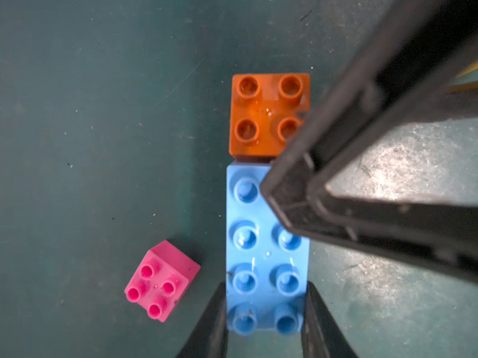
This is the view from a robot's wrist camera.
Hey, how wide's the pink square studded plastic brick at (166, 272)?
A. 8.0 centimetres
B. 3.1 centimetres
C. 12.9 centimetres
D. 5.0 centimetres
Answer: B
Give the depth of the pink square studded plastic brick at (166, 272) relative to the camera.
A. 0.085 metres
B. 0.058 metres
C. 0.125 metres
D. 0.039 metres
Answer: C
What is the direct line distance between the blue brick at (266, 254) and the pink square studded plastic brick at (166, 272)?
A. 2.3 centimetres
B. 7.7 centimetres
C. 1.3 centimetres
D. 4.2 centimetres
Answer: B
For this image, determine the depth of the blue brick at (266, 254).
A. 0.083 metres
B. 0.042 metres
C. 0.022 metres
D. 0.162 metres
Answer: A
